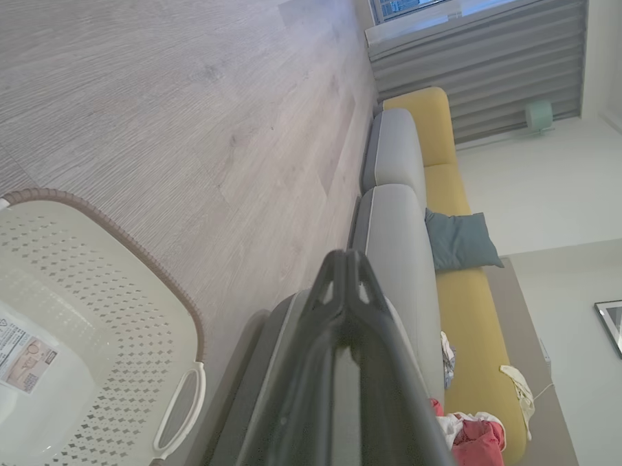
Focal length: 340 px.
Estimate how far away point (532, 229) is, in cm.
259.7
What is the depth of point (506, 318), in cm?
200.0
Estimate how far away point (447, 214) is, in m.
2.390
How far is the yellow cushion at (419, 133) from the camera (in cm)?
296.8
